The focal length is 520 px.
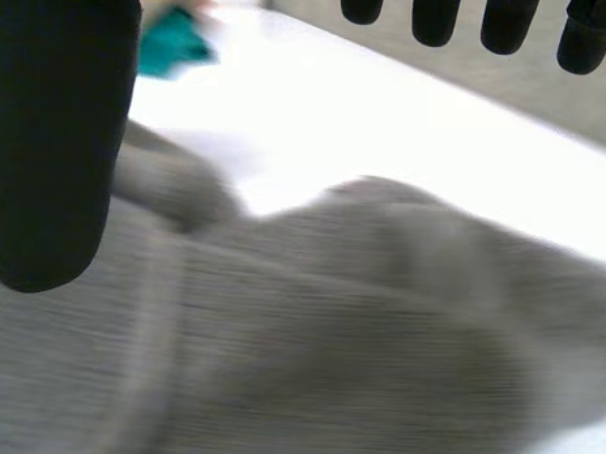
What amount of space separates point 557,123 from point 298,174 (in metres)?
0.382

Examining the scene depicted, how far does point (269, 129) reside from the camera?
0.450 m

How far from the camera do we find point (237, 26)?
0.739 metres

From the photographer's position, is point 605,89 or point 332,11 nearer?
point 605,89

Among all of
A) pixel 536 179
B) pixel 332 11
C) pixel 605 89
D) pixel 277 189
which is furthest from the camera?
pixel 332 11

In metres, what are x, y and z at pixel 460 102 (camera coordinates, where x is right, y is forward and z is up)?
(0.194, 0.621, 0.154)

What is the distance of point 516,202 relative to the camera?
40.5 cm

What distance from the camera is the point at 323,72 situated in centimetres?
62.7

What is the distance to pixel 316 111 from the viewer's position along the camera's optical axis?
50.7 centimetres

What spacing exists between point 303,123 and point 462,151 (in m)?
0.153

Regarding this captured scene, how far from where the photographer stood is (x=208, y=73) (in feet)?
1.790

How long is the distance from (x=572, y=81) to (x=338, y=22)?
0.373 metres

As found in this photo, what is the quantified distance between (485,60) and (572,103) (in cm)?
12.5

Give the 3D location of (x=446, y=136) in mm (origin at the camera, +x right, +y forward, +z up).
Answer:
(144, 510, 92)

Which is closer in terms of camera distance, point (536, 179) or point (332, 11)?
point (536, 179)

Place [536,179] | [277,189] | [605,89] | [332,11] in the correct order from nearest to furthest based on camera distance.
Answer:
1. [277,189]
2. [536,179]
3. [605,89]
4. [332,11]

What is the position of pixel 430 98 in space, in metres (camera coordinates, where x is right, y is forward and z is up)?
(0.155, 0.616, 0.156)

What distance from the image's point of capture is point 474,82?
0.662 metres

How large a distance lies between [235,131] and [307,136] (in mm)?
62

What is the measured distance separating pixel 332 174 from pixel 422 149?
0.381 ft

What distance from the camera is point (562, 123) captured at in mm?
593

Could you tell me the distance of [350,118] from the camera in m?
0.508

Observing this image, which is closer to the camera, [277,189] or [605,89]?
[277,189]
